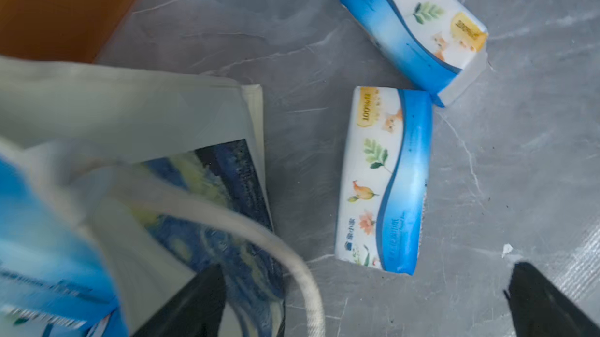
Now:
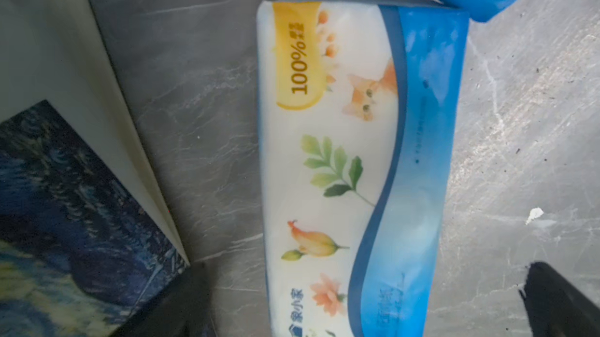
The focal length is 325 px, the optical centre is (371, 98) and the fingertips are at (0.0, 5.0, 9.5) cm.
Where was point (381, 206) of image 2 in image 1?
[394, 173]
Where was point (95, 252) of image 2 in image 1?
[250, 212]
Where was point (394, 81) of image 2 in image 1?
[401, 115]
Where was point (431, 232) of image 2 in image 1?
[418, 187]
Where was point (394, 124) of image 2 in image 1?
[401, 134]
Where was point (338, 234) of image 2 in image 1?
[374, 188]
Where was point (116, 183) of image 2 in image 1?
[263, 186]
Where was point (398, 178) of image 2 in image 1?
[402, 159]
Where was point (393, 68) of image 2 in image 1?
[401, 110]
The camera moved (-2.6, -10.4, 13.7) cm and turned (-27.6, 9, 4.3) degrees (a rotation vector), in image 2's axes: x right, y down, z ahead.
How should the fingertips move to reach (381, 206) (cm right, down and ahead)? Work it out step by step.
In image 1: (394, 173)
Lens distortion: small
With the camera's turn undone = (394, 173) rotated by (27.6, -9, -4.3) degrees = (341, 13)
Disparity in y = 13 - 206 = -193 px
Pixels from centre = 13 - 98 = -85 px
Depth = (focal length * move down - pixels from centre * move ahead) / disparity = (325 * (-10.4) - (-85) * 13.7) / (-193) = (-3380 - (-1164.5)) / (-193) = -2215.5 / (-193) = 11.5 cm
Right of the camera ≈ 0.3 cm
Down from the camera ≈ 3.6 cm
From the fingertips = (right, down, depth) - fingertips = (0.3, 3.6, 11.5) - (0.0, 5.0, 9.5) = (0.3, -1.4, 2.0) cm
Between the fingers? no
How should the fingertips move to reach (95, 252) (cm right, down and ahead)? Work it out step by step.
In image 1: (250, 212)
Lens distortion: small
With the camera's turn undone = (250, 212) rotated by (27.6, -9, -4.3) degrees = (199, 64)
Disparity in y = 64 - 252 = -188 px
Pixels from centre = 64 - 98 = -34 px
Depth = (focal length * move down - pixels from centre * move ahead) / disparity = (325 * (-10.4) - (-34) * 13.7) / (-188) = (-3380 - (-465.8)) / (-188) = -2914.2 / (-188) = 15.5 cm
Right of the camera ≈ -13.2 cm
Down from the camera ≈ 6.9 cm
From the fingertips = (right, down, depth) - fingertips = (-13.2, 6.9, 15.5) - (0.0, 5.0, 9.5) = (-13.2, 1.9, 6.0) cm
Between the fingers? no
